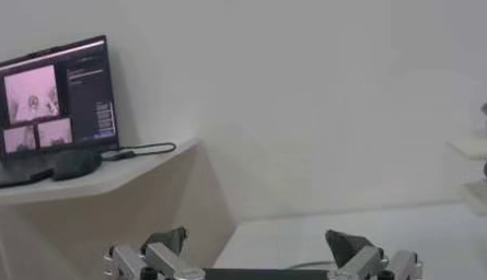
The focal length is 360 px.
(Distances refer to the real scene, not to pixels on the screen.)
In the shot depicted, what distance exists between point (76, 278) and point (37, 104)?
1.582 ft

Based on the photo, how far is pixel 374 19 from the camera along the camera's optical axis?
2.201ft

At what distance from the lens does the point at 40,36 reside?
877 millimetres

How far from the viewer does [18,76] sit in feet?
2.88

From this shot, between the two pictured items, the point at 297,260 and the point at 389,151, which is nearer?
the point at 297,260

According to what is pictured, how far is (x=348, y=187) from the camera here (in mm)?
732

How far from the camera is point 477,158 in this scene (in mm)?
351

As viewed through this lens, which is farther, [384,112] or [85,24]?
[85,24]

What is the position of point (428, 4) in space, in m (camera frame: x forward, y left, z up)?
(0.643, -0.331, 0.241)

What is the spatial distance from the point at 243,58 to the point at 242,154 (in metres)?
0.20

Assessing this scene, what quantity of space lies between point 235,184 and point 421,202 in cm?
38.0

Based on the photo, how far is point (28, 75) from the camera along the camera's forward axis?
2.855ft

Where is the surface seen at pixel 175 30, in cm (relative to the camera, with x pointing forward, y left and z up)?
(77.9, 14.6, 23.6)

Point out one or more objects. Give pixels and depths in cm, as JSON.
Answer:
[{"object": "laptop", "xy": [50, 110], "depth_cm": 85.7}]

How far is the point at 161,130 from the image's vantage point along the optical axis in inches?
32.65

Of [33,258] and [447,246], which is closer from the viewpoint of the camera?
[447,246]

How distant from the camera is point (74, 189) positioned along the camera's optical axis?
506 mm

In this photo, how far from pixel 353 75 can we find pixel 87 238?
0.77 meters
